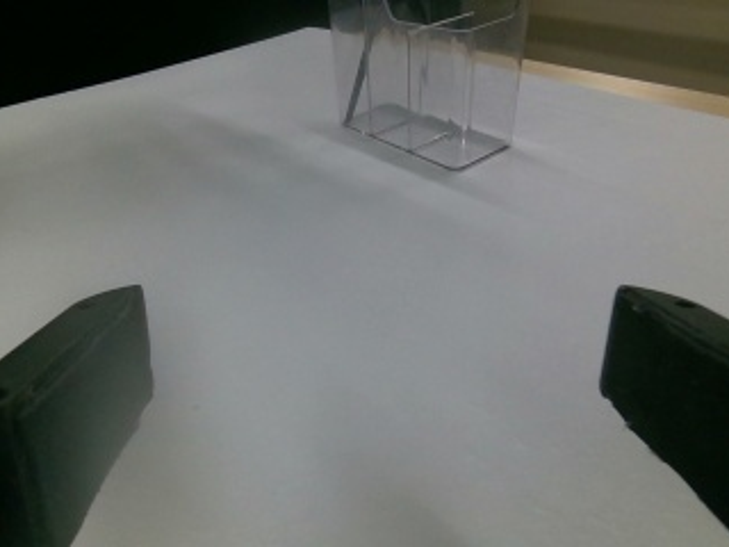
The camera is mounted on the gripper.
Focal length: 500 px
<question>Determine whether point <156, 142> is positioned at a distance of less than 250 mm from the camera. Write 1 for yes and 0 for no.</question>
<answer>0</answer>
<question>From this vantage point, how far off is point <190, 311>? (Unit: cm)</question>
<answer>23.3</answer>
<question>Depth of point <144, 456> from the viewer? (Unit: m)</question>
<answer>0.172</answer>
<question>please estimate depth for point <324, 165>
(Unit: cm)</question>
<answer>34.3</answer>
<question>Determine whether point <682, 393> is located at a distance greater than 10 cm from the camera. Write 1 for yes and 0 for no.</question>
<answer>0</answer>
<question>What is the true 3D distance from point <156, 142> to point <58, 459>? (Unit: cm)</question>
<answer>38.8</answer>
